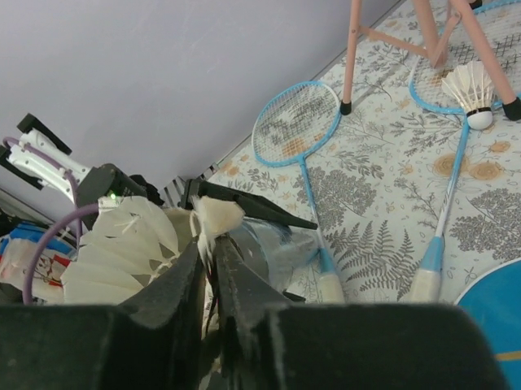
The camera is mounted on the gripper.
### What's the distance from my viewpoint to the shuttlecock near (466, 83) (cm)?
Estimated at 45.6 centimeters.

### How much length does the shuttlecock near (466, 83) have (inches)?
close to 3.5 inches

